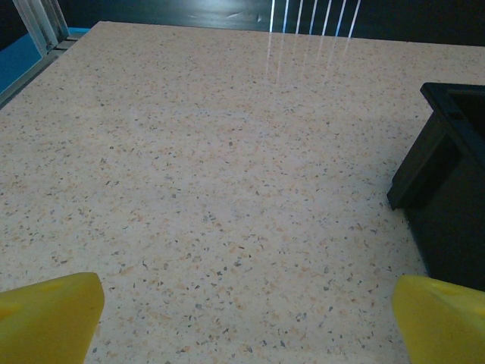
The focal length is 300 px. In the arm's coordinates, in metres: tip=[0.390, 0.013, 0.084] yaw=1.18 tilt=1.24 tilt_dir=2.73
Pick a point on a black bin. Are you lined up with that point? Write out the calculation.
Black bin: pixel (447, 198)
Spot straight below the gripper: (239, 352)
Offset right in the picture ≈ 0.108 m
Offset up in the picture ≈ 0.063 m
Picture right, in the arm's axes = (cos(yaw), sin(yaw)) = (cos(1.18), sin(1.18)) = (0.381, 0.925)
Picture up, in the arm's axes = (-sin(yaw), cos(yaw)) = (-0.925, 0.381)
Move = offset right × picture right + offset up × picture up = 0.108 × (0.381, 0.925) + 0.063 × (-0.925, 0.381) = (-0.017, 0.124) m
Goal = tip + move = (0.390, 0.013) + (-0.017, 0.124) = (0.373, 0.137) m
Distance to move = √((-0.017)² + 0.124²) = 0.125 m
Lined up (within 0.02 m)? 0.125 ≥ 0.02, so no
